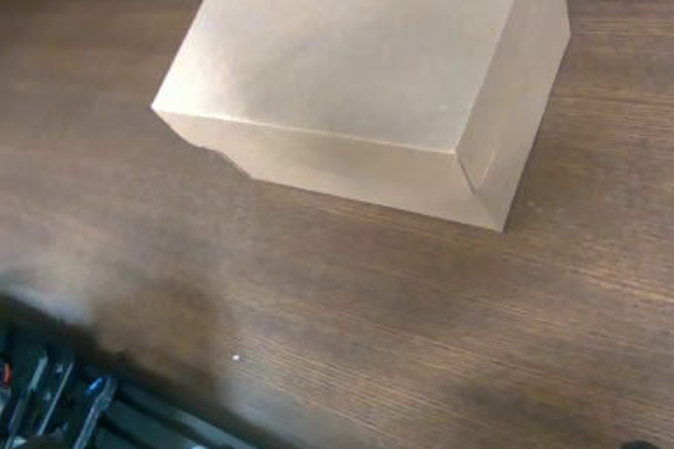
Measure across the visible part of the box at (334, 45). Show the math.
Physical span ~ 21.2 cm
Edges: (196, 16), (548, 91)
Apparent span = sqrt((548 - 196)**2 + (91 - 16)**2) = 360 px
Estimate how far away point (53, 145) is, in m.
0.55
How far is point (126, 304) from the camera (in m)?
0.43
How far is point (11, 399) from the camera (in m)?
0.40
